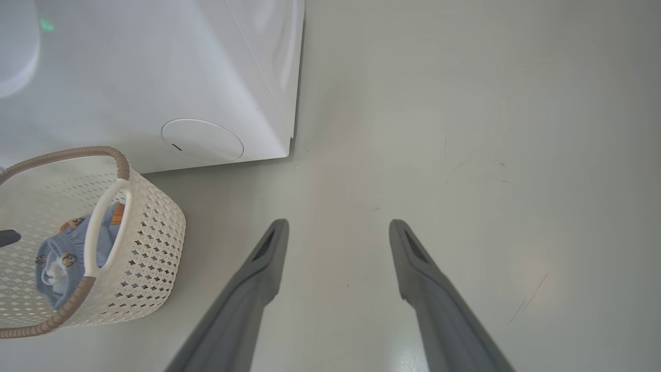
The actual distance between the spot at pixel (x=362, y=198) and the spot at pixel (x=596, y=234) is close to 0.26 m.
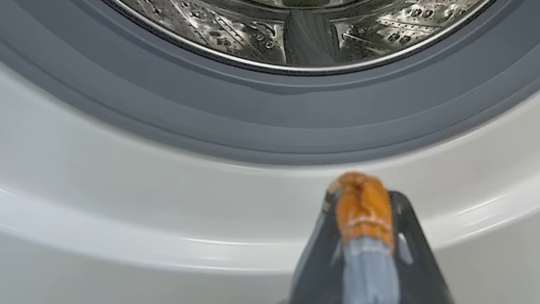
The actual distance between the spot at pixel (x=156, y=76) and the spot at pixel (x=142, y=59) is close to 0.01 m.
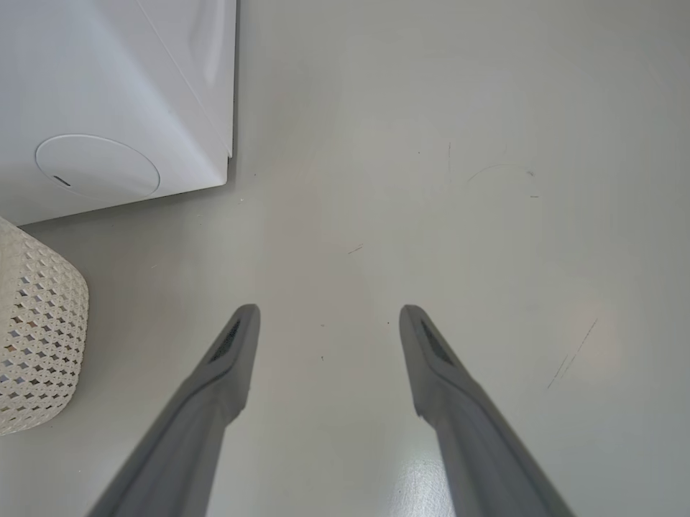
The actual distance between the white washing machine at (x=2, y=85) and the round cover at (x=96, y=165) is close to 0.10 m.
